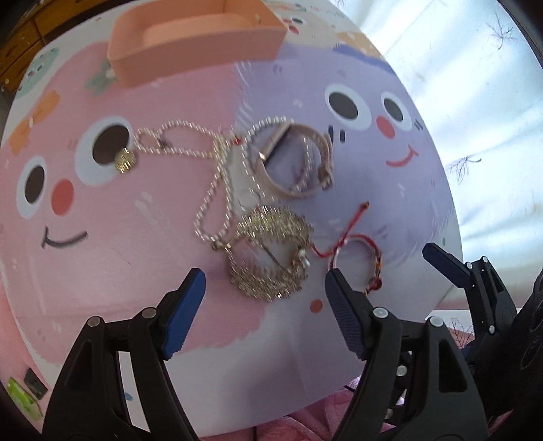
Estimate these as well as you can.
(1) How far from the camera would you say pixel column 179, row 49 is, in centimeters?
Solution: 13.4 cm
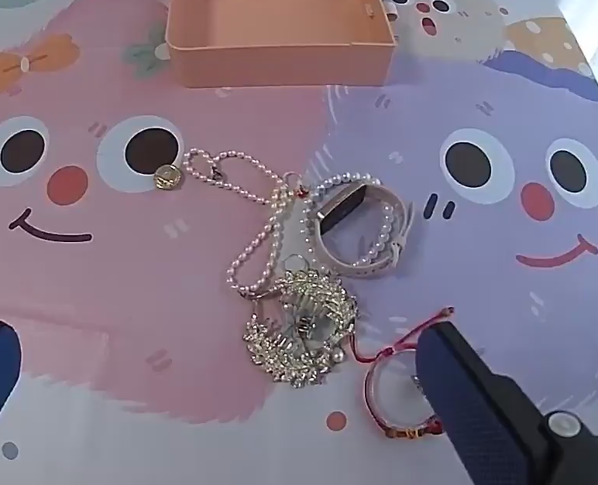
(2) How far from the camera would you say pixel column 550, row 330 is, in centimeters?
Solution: 31.7 cm
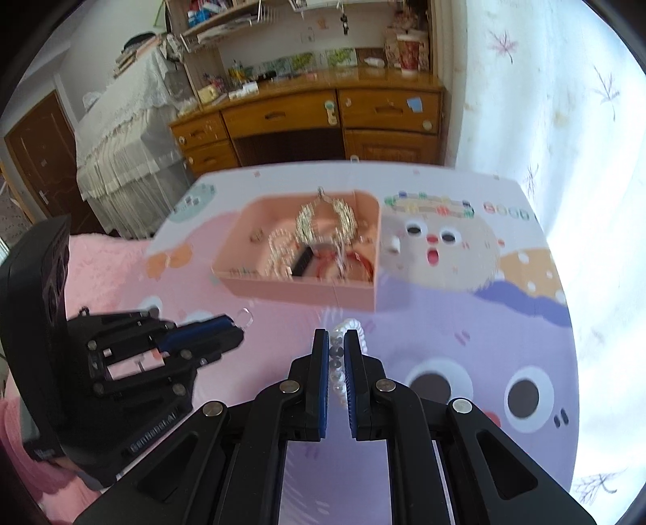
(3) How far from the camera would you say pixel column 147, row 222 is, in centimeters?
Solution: 133.3 cm
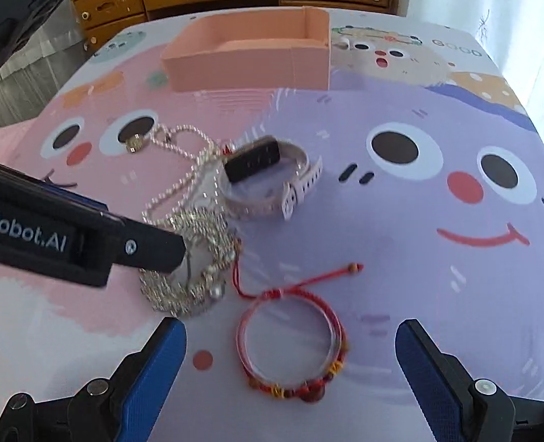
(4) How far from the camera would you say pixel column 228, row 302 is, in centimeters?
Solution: 18.4 cm
